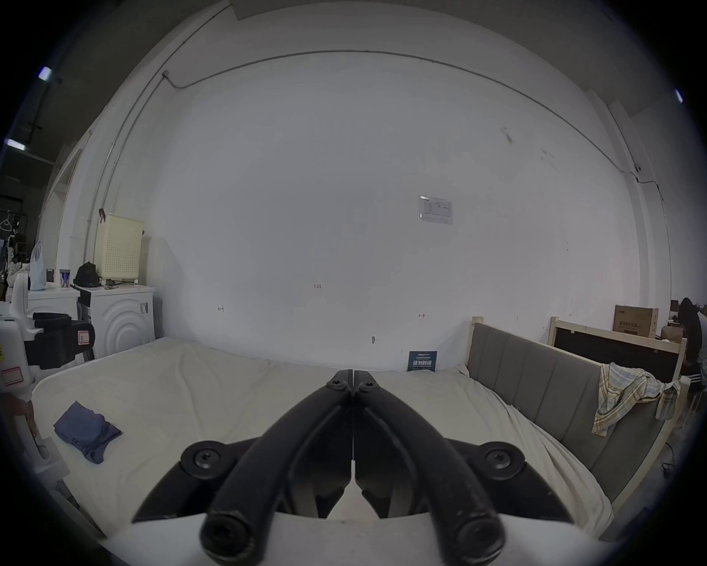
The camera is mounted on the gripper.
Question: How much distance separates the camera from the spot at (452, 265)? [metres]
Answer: 1.183 metres

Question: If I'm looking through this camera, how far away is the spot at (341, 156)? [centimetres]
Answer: 118.8 centimetres

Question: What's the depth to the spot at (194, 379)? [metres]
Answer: 0.698 metres

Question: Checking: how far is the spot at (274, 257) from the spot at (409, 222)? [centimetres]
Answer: 82.2 centimetres

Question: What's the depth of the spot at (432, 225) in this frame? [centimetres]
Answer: 118.5 centimetres

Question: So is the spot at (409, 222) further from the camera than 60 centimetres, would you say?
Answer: yep

